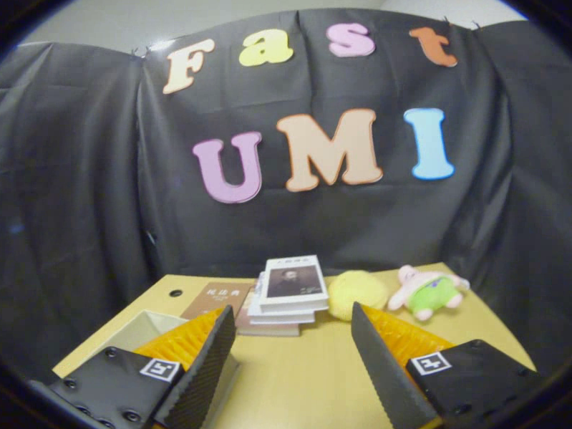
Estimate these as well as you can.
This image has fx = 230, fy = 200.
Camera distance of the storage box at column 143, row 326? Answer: Around 38.8 centimeters.
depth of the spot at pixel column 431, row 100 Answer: Around 69.1 centimeters.
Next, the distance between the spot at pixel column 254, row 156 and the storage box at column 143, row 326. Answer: Around 75.6 centimeters.
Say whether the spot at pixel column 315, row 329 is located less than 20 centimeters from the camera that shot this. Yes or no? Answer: No.
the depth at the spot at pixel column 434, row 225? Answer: Around 78.3 centimeters.
